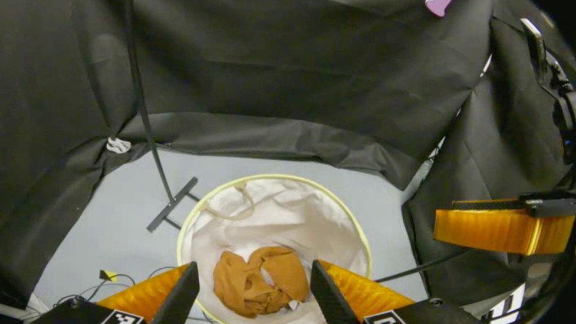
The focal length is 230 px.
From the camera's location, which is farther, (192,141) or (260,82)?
(192,141)

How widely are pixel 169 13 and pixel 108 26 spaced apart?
10.42 inches

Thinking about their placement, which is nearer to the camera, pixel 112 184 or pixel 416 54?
pixel 416 54

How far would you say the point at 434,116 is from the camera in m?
0.867

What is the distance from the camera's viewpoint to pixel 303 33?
645 mm

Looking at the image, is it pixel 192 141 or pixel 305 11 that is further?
pixel 192 141

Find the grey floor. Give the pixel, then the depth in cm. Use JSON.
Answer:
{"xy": [116, 206], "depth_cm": 81.4}

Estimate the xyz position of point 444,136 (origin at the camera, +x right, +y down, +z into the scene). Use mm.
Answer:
(764, -140, 922)

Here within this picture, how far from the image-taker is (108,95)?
70.2 cm

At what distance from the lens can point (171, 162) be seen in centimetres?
100.7

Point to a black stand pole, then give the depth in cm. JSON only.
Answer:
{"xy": [134, 65], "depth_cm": 39.0}

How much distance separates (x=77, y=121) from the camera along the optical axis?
24.88 inches

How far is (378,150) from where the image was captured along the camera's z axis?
1.120 meters

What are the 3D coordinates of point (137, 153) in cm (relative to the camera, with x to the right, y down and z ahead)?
(-75.2, -5.4, 97.7)

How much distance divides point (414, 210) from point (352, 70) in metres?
0.932

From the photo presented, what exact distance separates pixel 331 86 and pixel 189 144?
69.8cm

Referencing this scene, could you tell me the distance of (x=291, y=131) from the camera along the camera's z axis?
1.029m

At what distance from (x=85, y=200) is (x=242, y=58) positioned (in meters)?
1.020

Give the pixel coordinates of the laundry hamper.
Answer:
(202, 206)

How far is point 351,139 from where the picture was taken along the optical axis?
1.110m

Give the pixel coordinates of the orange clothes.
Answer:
[261,283]
